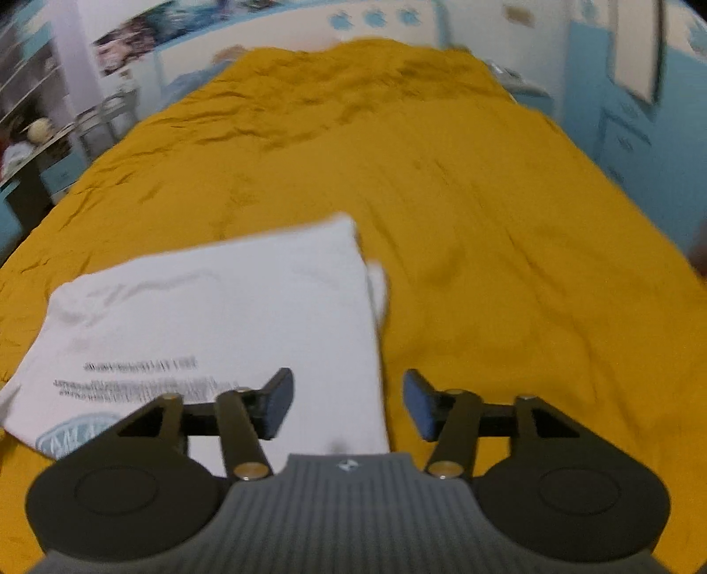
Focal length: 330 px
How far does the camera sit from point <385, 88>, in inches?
35.3
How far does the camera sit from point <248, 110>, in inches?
39.5
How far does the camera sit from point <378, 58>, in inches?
39.8
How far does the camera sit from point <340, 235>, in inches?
14.5
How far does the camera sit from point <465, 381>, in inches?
9.3
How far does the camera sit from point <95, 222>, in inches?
22.6
